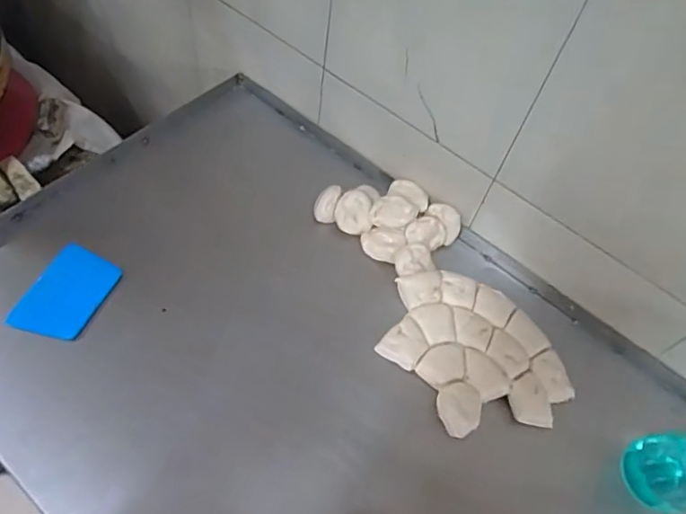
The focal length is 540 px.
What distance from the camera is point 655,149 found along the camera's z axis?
1.715 feet

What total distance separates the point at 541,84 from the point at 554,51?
0.040 m

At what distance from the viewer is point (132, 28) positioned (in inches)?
42.85

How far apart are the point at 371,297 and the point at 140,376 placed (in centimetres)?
30.3

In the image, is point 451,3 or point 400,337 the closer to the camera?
point 451,3

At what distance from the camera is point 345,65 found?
757 mm

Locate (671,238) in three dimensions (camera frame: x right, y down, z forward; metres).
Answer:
(0.343, -0.019, 0.564)

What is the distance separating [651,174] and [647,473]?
341 millimetres

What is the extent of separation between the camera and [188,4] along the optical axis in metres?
0.911

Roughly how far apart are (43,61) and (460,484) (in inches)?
54.30

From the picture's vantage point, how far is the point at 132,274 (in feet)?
2.306

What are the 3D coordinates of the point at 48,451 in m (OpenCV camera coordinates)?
(-0.320, 0.211, 0.586)

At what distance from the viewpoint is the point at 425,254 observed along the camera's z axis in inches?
29.40

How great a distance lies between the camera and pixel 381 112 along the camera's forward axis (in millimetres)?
772

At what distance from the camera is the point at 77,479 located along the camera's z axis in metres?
0.575

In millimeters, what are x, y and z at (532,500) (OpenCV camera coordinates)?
(205, 264, 586)

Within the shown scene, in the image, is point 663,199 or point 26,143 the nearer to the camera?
point 663,199

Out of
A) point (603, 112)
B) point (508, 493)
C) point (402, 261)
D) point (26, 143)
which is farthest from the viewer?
point (26, 143)

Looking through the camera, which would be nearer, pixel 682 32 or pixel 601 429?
pixel 682 32

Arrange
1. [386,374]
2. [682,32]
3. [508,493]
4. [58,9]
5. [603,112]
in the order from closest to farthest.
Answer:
1. [682,32]
2. [603,112]
3. [508,493]
4. [386,374]
5. [58,9]

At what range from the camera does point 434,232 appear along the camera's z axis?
2.513 ft

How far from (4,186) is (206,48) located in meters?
0.404

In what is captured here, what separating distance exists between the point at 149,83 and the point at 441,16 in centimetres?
76.1
